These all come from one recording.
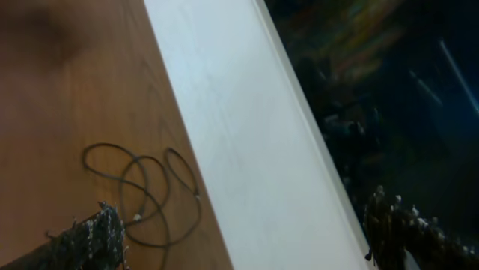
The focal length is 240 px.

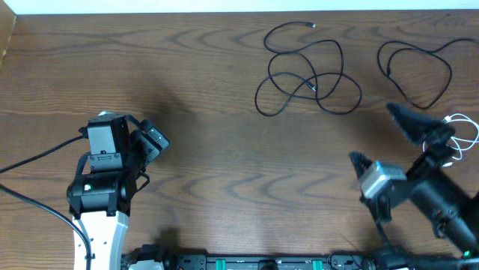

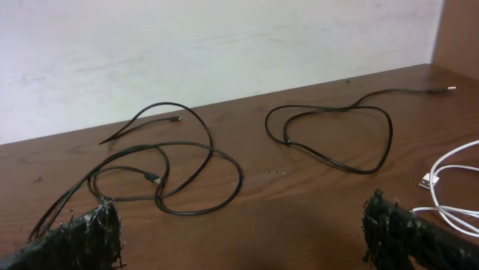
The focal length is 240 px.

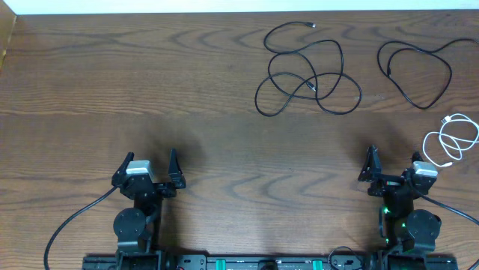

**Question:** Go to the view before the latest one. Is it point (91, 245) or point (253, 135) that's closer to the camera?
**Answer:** point (91, 245)

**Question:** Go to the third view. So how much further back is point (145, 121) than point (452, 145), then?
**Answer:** 0.25 metres

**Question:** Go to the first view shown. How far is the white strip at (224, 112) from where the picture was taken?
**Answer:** 0.74 metres

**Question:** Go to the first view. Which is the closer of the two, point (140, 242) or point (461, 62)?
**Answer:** point (140, 242)

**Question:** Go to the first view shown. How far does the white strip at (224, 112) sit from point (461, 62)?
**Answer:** 2.16 metres

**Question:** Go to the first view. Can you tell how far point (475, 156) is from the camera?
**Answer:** 1.85 metres

